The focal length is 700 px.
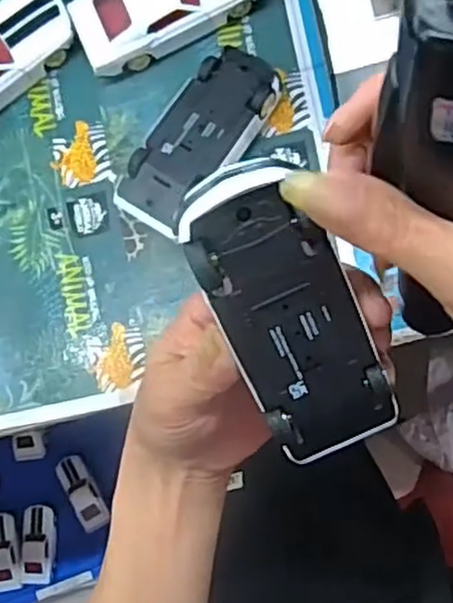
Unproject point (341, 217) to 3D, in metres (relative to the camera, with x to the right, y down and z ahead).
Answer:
(0.036, -0.026, 0.222)

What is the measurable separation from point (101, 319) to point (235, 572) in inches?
10.37

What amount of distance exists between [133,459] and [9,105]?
28.4 centimetres

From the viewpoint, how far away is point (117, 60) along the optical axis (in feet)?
1.602

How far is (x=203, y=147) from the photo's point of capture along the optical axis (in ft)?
1.490

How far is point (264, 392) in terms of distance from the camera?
11.00 inches

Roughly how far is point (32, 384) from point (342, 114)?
327 mm

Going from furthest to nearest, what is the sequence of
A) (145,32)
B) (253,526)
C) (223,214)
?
(253,526) > (145,32) > (223,214)

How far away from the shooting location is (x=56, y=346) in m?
0.494

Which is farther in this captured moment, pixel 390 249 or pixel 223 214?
pixel 223 214

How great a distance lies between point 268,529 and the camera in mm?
615

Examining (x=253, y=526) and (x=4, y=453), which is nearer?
(x=253, y=526)

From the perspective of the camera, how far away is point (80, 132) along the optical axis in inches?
20.16

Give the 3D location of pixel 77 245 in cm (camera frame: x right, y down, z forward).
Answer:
(-10.3, -3.8, 50.0)

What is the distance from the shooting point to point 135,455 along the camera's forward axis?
1.233 ft

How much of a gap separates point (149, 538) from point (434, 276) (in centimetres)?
22.9

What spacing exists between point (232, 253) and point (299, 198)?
4.3 cm

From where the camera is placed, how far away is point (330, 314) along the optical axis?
268mm

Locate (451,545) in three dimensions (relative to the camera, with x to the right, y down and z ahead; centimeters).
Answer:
(27.5, 29.7, 81.7)

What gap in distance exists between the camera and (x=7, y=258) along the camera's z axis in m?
0.509

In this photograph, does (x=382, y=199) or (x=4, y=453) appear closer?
(x=382, y=199)

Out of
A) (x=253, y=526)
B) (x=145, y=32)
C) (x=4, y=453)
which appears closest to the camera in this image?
(x=145, y=32)

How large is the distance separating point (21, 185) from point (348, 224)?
1.150ft
